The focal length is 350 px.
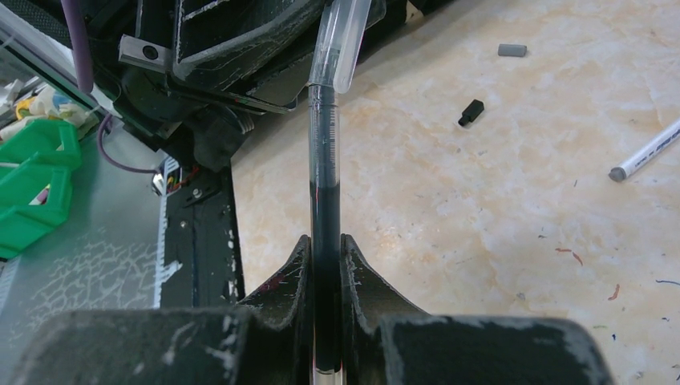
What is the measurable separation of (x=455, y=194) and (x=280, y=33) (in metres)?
0.288

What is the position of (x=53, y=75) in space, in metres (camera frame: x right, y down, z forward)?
(-0.576, -0.239, 0.688)

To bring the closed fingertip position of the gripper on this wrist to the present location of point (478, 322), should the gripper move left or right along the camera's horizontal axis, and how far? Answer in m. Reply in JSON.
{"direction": "right", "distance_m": 0.018}

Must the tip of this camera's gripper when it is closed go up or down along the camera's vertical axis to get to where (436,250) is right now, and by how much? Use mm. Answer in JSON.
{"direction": "down", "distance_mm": 34}

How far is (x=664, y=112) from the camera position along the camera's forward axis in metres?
0.315

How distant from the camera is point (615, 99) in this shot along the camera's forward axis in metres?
0.341

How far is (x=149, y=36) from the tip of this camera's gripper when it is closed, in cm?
12.0

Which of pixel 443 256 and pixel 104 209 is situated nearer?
pixel 443 256

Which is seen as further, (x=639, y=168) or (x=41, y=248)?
(x=41, y=248)

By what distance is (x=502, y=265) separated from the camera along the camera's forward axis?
307 mm

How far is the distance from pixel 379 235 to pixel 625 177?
0.743ft

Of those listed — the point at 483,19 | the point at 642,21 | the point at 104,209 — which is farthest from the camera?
the point at 104,209

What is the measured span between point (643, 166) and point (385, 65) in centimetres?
33.2

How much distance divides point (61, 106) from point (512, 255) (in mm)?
914

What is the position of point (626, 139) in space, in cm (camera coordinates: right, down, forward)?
(26.5, -5.2, 31.7)

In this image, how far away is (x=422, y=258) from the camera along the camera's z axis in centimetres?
34.1

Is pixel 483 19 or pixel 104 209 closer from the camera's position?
pixel 483 19

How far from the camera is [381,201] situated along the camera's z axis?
1.290ft

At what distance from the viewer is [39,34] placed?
63.4cm

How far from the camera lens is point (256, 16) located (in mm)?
124

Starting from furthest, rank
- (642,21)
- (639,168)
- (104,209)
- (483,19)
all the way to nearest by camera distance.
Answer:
(104,209)
(483,19)
(642,21)
(639,168)

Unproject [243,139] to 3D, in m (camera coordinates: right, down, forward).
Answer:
(-0.142, -0.080, 0.508)

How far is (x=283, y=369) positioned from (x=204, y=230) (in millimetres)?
468

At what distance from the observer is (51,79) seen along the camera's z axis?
69.2 centimetres

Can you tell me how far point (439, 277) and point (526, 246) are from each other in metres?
0.081

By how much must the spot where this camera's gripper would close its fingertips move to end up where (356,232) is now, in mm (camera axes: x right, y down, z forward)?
(22, 21, 237)

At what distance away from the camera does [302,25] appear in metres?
0.111
